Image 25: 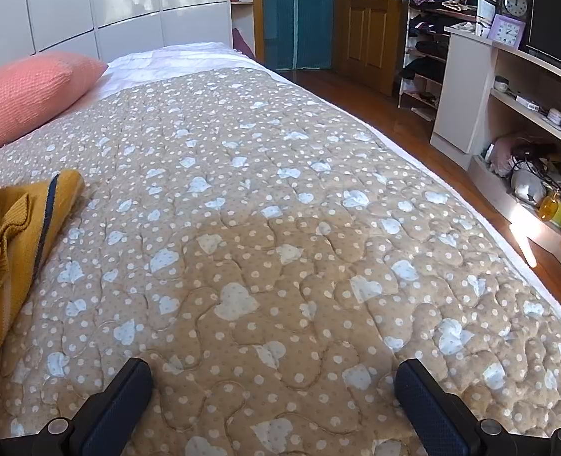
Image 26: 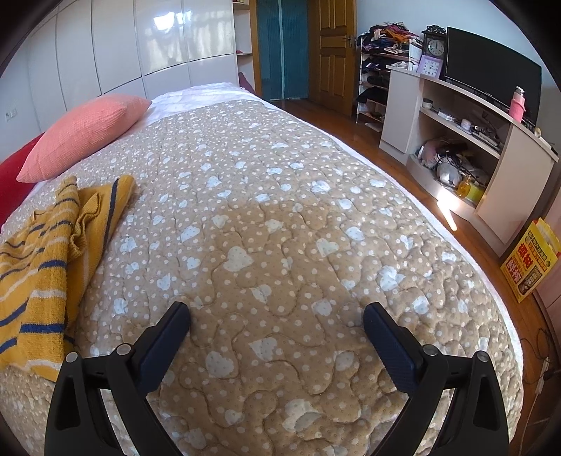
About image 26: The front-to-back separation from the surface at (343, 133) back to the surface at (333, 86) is 15.3 inches.
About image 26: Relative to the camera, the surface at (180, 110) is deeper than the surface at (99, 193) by 13.4 inches.
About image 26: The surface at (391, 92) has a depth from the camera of 41.5 inches.
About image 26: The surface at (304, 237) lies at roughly 5.7 inches from the camera.
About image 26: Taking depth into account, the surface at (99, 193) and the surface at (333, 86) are 110.7 inches apart.
